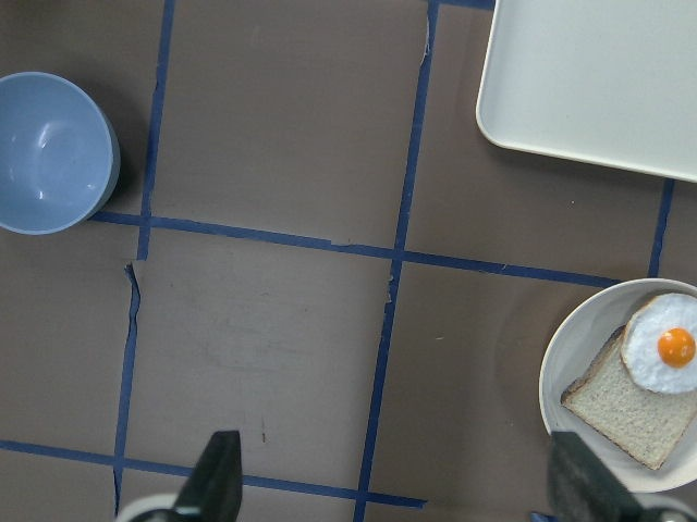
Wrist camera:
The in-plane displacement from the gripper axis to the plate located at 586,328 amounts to 204 millimetres to the right and 39 millimetres down.
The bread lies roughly 412 millimetres from the fingertips.
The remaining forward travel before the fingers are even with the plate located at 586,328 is 310 millimetres.
